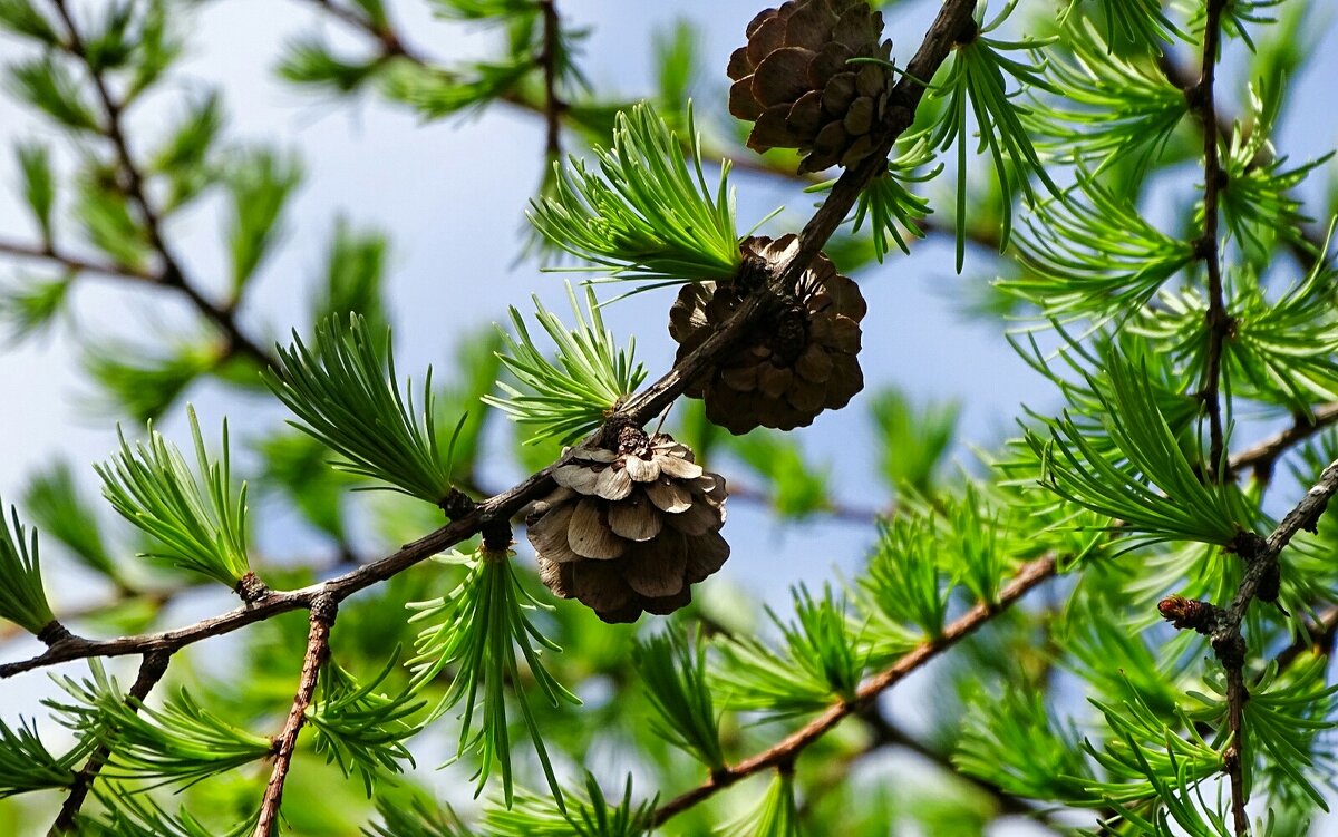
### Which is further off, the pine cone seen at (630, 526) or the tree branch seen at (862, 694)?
The farther one is the tree branch.

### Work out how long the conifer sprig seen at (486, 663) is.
Approximately 3.3 centimetres.

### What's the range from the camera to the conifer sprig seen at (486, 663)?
23.9 centimetres from the camera.

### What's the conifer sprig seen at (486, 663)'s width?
That'd be about 2.0 centimetres.

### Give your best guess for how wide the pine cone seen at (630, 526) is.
Something like 2.6 centimetres.

